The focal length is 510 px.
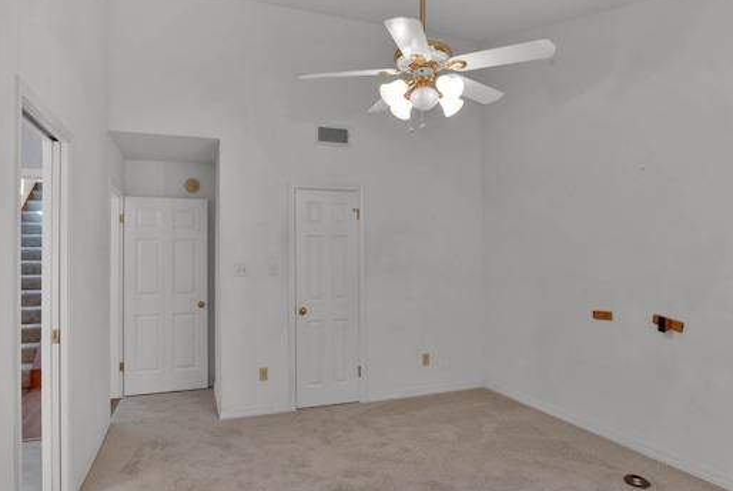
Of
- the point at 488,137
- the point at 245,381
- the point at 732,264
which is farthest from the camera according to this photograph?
the point at 488,137

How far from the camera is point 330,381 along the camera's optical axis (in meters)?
4.44

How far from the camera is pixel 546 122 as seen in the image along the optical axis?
14.0 ft

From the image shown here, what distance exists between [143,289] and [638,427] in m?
4.30

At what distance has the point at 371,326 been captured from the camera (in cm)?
458

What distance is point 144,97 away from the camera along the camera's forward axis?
390 cm

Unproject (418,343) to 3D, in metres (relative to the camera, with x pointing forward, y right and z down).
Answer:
(4.74, 0.49, 0.92)

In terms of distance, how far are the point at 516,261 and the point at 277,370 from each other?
2.32 meters

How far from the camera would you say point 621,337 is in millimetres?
3628

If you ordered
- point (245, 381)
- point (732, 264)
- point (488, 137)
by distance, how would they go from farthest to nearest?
point (488, 137), point (245, 381), point (732, 264)

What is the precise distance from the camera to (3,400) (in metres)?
1.75

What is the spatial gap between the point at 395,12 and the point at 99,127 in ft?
8.17

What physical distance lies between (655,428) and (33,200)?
762 cm

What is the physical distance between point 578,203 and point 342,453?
8.46 ft

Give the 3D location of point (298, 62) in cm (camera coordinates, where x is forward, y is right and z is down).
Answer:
(436, -57, -154)

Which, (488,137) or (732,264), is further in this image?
(488,137)

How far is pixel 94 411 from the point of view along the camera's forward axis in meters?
3.37

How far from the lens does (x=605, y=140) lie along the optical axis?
375 centimetres

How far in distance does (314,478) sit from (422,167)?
2895 millimetres

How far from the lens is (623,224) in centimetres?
362

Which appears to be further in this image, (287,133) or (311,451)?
(287,133)

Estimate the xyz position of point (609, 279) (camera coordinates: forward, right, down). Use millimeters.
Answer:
(3725, 1791, 249)
